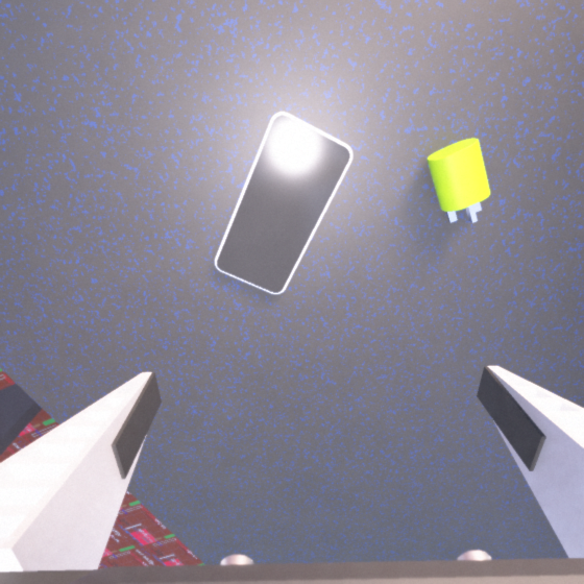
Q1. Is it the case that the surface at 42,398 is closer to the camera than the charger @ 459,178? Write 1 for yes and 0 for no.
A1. 0

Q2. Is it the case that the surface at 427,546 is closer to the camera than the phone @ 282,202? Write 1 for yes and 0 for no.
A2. 0

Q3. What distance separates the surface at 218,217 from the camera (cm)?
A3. approximately 33.9cm

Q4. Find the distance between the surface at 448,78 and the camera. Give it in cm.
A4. approximately 28.5cm

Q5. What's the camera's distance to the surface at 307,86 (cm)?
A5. approximately 28.9cm

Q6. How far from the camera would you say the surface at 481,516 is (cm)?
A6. approximately 53.1cm

